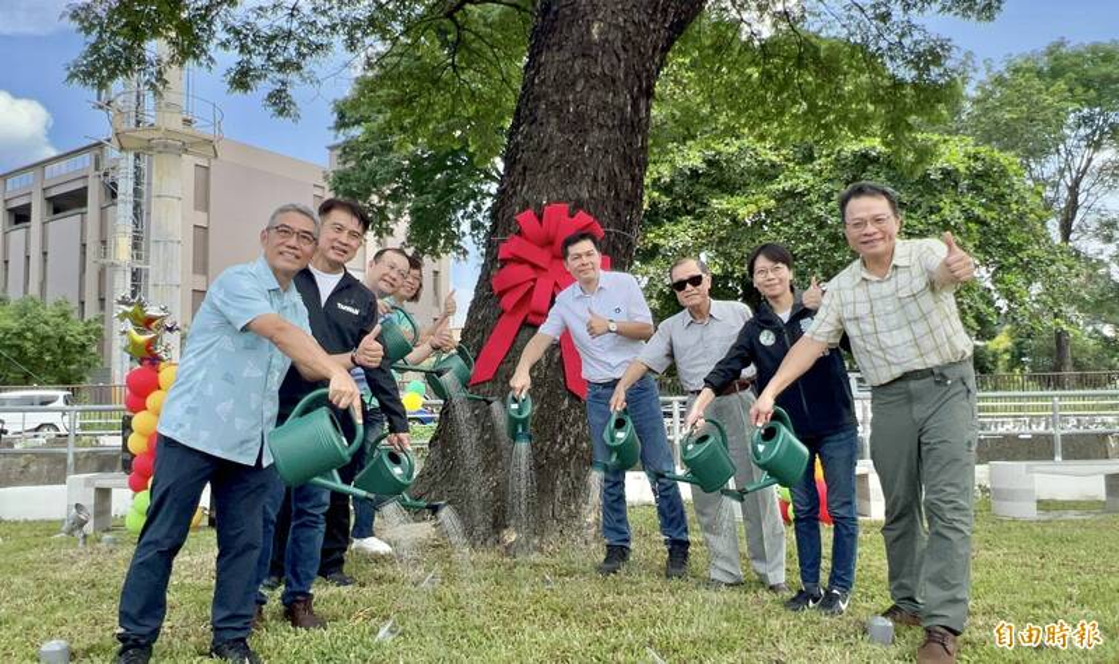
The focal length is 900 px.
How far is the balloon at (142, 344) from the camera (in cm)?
683.2
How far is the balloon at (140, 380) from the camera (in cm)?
657.4
